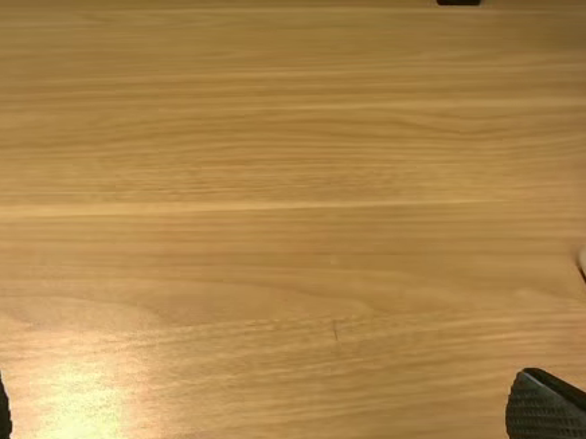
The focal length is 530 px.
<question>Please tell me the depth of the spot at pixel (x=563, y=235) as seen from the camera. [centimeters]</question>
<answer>Its depth is about 31.6 centimeters.</answer>
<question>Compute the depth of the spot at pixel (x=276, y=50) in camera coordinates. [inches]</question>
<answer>Its depth is about 18.0 inches.</answer>
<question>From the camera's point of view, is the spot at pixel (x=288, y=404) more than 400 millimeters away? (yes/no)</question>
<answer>no</answer>
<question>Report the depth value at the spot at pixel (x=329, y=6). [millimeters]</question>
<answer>Around 538 millimeters.</answer>
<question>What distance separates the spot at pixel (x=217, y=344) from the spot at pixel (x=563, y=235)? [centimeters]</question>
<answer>Around 21.2 centimeters.</answer>
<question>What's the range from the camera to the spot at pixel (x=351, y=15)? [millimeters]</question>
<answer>524 millimeters, roughly.</answer>
